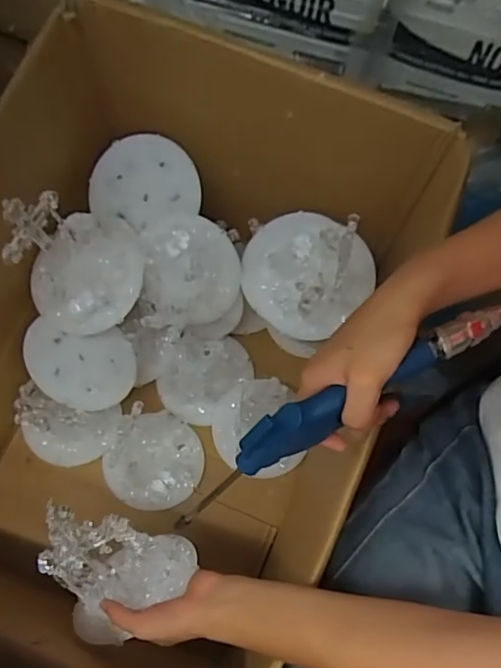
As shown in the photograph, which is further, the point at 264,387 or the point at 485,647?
the point at 264,387

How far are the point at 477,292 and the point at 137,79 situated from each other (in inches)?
17.13

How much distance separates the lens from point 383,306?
0.372 m

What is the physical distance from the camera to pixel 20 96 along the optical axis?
2.012 ft

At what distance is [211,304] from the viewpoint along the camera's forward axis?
68.1cm

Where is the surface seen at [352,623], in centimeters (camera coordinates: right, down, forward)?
(6.5, 18.2, 31.2)

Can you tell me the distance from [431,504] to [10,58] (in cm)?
123.2

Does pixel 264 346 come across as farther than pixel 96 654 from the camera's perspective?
Yes

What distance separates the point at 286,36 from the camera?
4.077ft

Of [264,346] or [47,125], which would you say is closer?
[47,125]

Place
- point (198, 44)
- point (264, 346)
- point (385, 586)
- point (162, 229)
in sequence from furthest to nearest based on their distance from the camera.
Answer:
point (264, 346), point (162, 229), point (198, 44), point (385, 586)

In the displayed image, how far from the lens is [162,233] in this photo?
66.0 centimetres

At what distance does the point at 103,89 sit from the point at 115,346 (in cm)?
26.9

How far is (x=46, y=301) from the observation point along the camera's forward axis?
0.634 meters

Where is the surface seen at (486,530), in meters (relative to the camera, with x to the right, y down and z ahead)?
(0.182, 0.154, 0.406)

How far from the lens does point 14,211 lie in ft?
1.831

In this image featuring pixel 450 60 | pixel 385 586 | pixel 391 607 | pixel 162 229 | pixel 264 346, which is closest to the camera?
pixel 391 607

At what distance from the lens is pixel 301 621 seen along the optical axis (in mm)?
333

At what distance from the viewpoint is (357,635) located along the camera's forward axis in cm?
30.5

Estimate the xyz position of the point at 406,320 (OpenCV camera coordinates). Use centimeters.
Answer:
(9.8, -0.3, 36.2)

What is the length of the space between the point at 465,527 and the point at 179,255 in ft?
1.384

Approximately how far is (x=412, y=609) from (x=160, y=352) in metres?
0.513

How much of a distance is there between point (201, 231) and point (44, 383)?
0.245m
